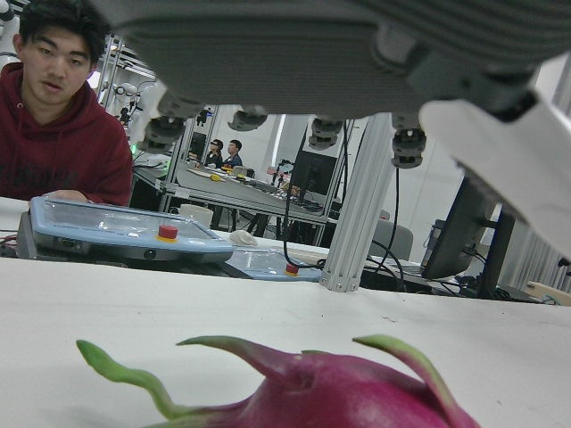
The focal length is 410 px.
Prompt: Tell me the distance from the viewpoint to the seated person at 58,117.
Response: 1.167 m

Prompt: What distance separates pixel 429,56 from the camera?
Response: 0.078 m

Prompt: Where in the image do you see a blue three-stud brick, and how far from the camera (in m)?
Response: No blue three-stud brick in view, so I can't say.

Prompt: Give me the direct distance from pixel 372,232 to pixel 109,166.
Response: 0.912 m

